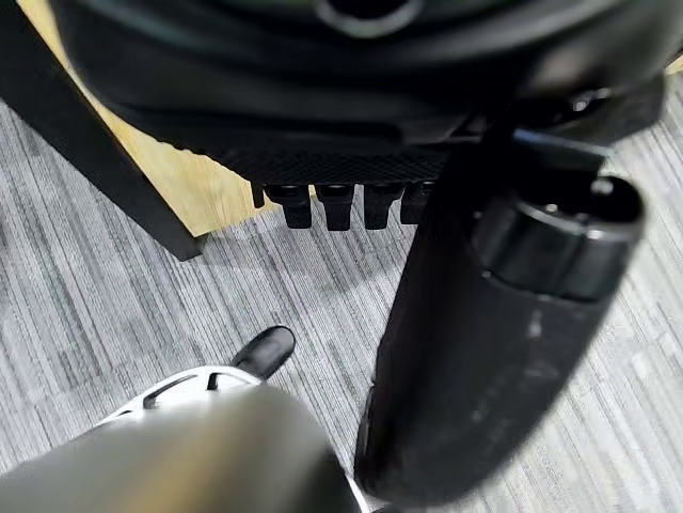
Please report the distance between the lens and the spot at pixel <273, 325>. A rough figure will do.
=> 62 cm.
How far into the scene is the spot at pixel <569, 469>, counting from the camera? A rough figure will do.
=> 67 cm.
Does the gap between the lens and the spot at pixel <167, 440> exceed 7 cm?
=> Yes.
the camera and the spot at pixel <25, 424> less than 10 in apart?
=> No.
